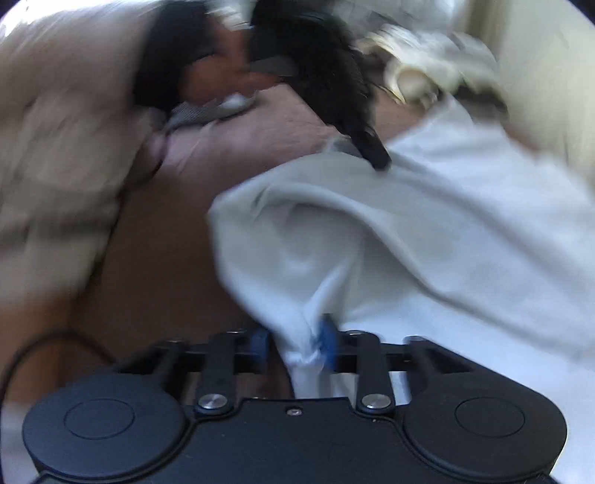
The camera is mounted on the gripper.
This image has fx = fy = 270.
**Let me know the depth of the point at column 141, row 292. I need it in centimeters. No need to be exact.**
around 16 centimeters

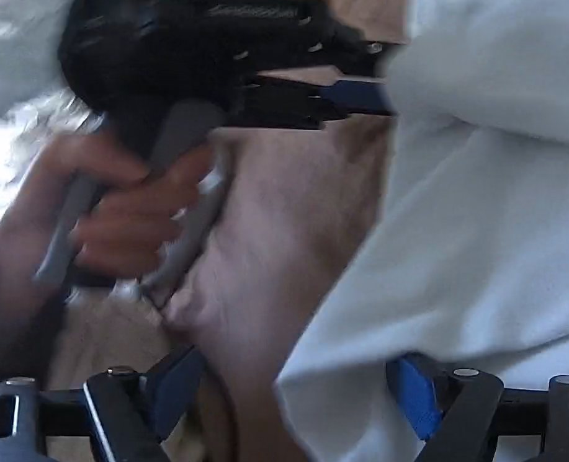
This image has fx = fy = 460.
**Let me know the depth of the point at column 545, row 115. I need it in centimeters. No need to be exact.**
around 15 centimeters

